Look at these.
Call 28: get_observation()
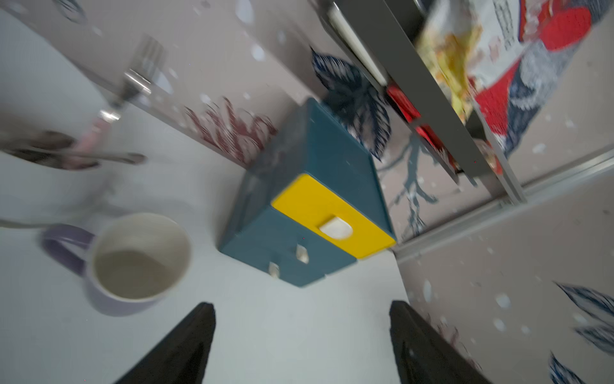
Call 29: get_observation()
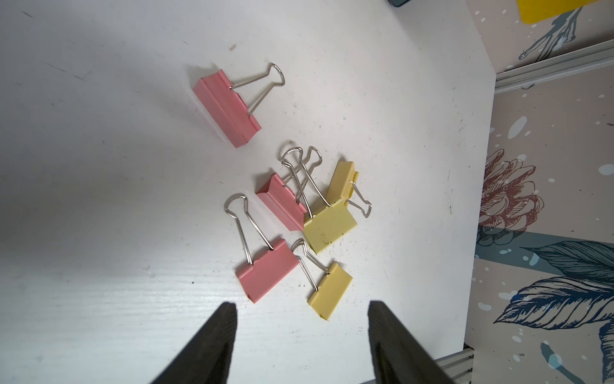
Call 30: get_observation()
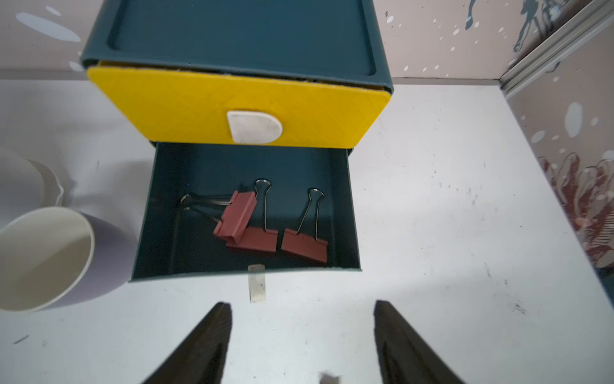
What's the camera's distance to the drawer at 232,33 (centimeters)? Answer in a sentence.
The camera is separated from the drawer at 232,33 by 13.8 cm.
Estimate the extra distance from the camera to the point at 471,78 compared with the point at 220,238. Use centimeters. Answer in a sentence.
Relative to the point at 220,238, the point at 471,78 is further back by 32.7 cm.
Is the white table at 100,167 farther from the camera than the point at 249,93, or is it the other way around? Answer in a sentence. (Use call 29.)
Of the two, the white table at 100,167 and the point at 249,93, the farther is the point at 249,93.
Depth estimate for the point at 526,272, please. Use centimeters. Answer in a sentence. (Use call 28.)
The point at 526,272 appears at a camera distance of 59.9 cm.
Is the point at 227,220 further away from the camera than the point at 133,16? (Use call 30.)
Yep.
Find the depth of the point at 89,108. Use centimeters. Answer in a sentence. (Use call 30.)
Measured from the camera, the point at 89,108 is 34.0 cm away.
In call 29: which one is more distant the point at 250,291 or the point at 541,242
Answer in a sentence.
Out of the point at 250,291 and the point at 541,242, the one further from the camera is the point at 541,242.
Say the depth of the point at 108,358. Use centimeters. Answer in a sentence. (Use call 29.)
From where the picture was taken, the point at 108,358 is about 13.7 cm away.
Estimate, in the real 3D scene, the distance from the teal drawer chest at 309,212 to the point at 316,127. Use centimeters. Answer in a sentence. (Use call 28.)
Between the teal drawer chest at 309,212 and the point at 316,127, the distance is 13.0 cm.
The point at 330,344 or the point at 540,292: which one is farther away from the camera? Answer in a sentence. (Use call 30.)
Ranking the point at 330,344 and the point at 540,292 by depth, the farther comes out as the point at 540,292.
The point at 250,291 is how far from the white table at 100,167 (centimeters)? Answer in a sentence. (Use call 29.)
The direct distance between the white table at 100,167 and the point at 250,291 works out to 13.2 cm.
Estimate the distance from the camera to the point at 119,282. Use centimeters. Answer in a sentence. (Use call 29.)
The point at 119,282 appears at a camera distance of 13.9 cm.
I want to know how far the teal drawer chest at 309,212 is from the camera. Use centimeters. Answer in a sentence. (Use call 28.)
The depth of the teal drawer chest at 309,212 is 28.4 cm.
